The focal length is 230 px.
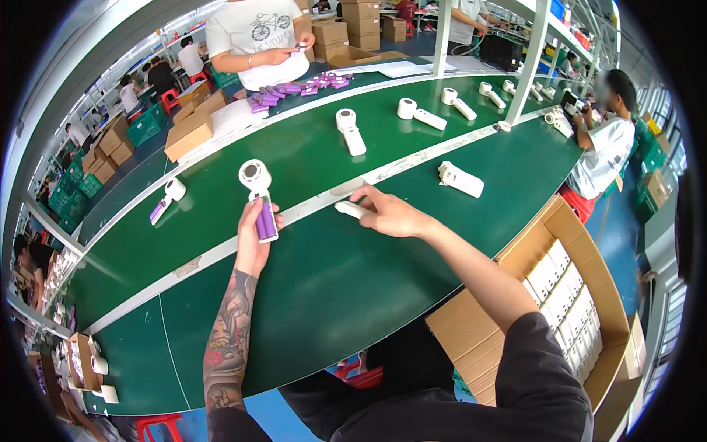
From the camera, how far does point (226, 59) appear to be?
1.994 ft

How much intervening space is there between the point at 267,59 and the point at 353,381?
1.124 metres

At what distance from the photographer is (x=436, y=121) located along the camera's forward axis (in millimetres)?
645

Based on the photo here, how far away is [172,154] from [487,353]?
1.141 m

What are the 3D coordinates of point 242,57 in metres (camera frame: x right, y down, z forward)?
(-0.419, -0.631, 0.621)

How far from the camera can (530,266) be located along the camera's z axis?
54.3 cm

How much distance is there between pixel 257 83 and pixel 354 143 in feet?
2.051

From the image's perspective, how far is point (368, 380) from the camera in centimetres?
52.5

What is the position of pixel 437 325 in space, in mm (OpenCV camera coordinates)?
(181, 221, 424)

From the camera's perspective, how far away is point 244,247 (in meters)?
0.364

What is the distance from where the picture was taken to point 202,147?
0.669 meters

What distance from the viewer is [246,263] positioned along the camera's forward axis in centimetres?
36.8

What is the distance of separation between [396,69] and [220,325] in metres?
1.173

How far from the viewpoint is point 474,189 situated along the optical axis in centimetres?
49.1

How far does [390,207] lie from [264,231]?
240 mm

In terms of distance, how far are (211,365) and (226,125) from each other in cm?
79.4

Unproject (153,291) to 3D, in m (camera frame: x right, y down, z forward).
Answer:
(-0.514, 0.177, 0.389)

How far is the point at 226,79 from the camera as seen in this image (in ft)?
9.079
